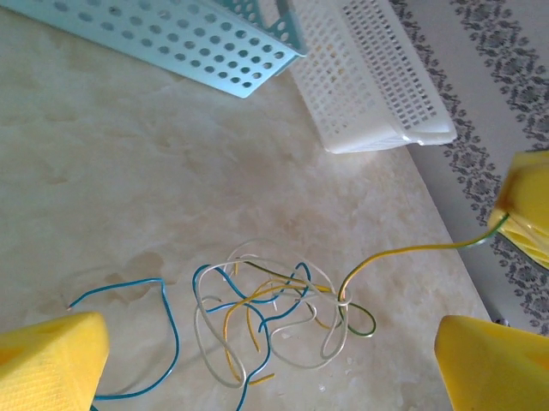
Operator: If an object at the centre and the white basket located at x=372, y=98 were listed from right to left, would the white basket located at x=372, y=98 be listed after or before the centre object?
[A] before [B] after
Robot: [A] before
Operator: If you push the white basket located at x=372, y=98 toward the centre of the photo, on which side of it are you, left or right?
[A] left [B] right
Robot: [B] right
